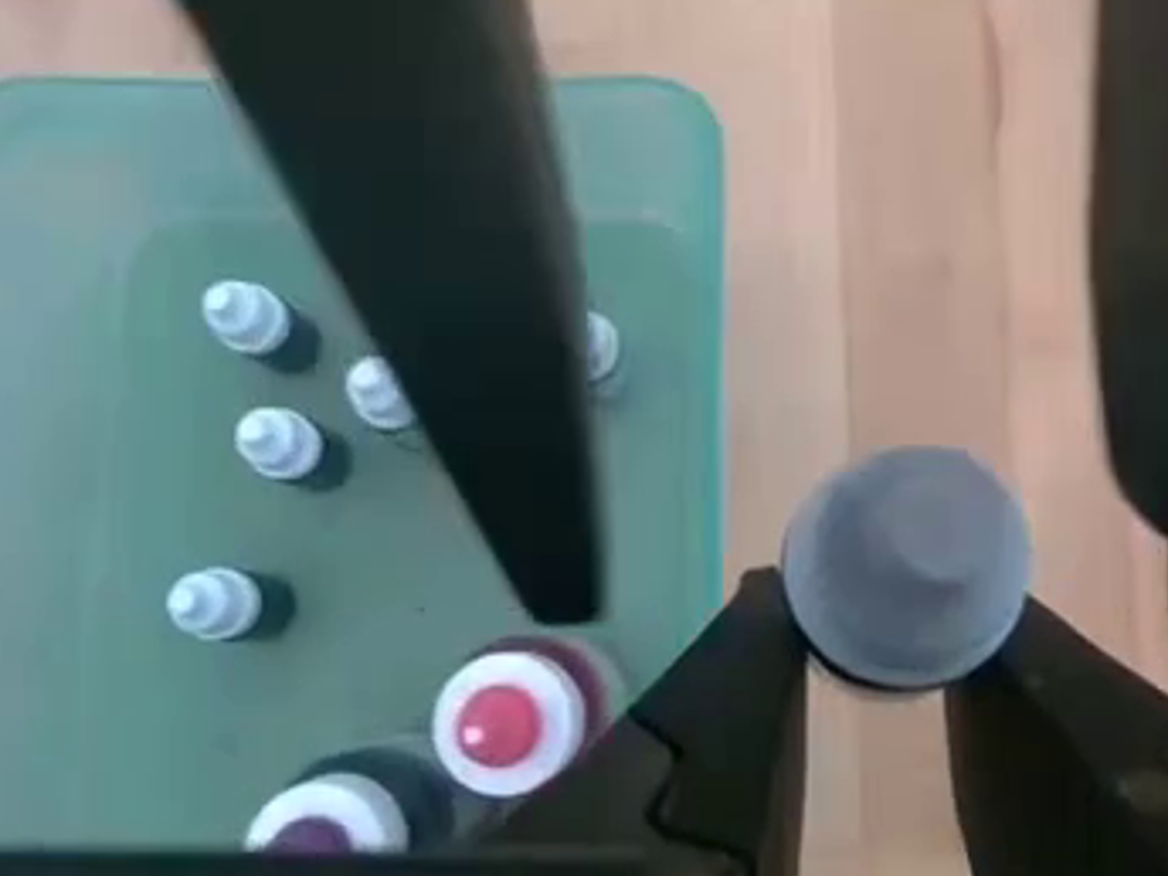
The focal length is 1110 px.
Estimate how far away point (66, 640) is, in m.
0.306
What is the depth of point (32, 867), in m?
0.036
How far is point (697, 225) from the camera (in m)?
0.330
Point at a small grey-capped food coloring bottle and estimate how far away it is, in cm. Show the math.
Pixel: (911, 568)
Opposite edges: (859, 464), (964, 674)
Size in pixels = sqrt((964 - 859)^2 + (674 - 464)^2) = 235 px
Actual size ≈ 1.7 cm
Depth = focal length * actual size / size in pixels = 1110 * 1.7 / 235 = 8.0 cm
